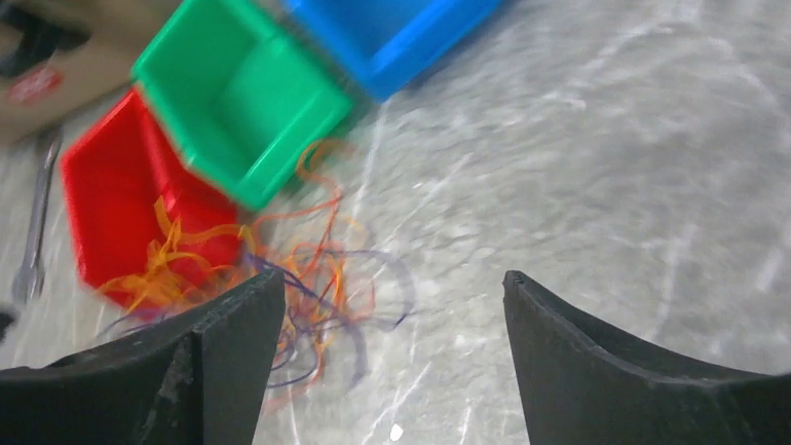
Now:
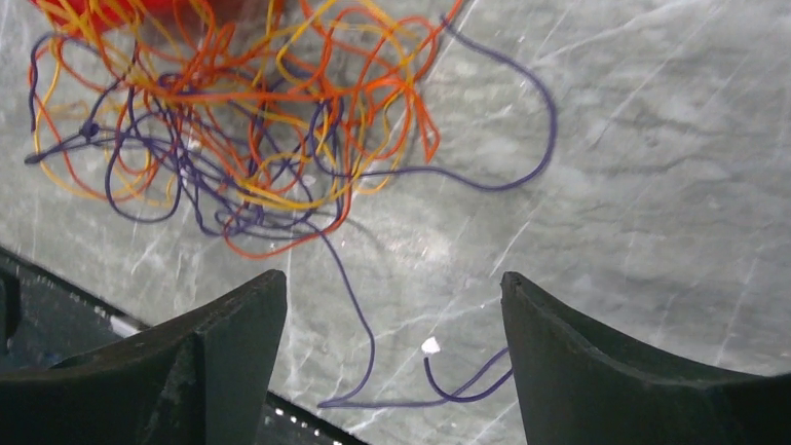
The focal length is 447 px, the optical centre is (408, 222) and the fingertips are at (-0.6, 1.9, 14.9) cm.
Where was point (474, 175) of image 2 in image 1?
[380, 307]
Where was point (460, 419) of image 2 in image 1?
out of view
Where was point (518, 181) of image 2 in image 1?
[404, 300]
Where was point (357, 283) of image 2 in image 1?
[338, 411]
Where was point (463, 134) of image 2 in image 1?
[369, 287]
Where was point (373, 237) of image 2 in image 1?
[339, 373]
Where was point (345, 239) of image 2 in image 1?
[324, 382]
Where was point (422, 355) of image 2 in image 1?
[393, 443]
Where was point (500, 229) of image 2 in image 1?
[405, 331]
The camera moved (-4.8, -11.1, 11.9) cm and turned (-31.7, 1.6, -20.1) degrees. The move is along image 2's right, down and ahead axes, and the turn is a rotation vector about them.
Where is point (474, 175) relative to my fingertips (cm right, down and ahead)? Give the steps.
Match in image 1: (380, 307)
Lens distortion: small
Without the rotation = (380, 307) rotated by (31.7, -1.6, 20.1) degrees = (382, 38)
Shift in y = 38 - 175 = -137 px
Pixels from centre = 38 - 222 = -184 px
Depth = (focal length × move down - pixels from centre × move ahead) / shift = (447 × (-11.1) - (-184) × 11.9) / (-137) = (-4961.7 - (-2189.6)) / (-137) = -2772.1 / (-137) = 20.2 cm
Right of the camera = (x - centre x) × depth / focal length = (474 - 408) × 20.2 / 447 = 3.0 cm
Down from the camera = (y - centre y) × depth / focal length = (175 - 222) × 20.2 / 447 = -2.1 cm
From the fingertips = (right, down, depth) - fingertips = (3.0, -2.1, 20.2) - (-0.6, 1.9, 14.9) = (3.6, -4.0, 5.3) cm
Between the fingers? no
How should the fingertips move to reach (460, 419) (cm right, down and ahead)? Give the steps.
Match in image 1: out of view, so can't triangulate
Estimated depth ≈ 22.6 cm
Right of the camera = (x - centre x) × depth / focal length = (460 - 408) × 22.6 / 447 = 2.6 cm
Down from the camera = (y - centre y) × depth / focal length = (419 - 222) × 22.6 / 447 = 10.0 cm
From the fingertips = (right, down, depth) - fingertips = (2.6, 10.0, 22.6) - (-0.6, 1.9, 14.9) = (3.2, 8.1, 7.7) cm
Between the fingers? no
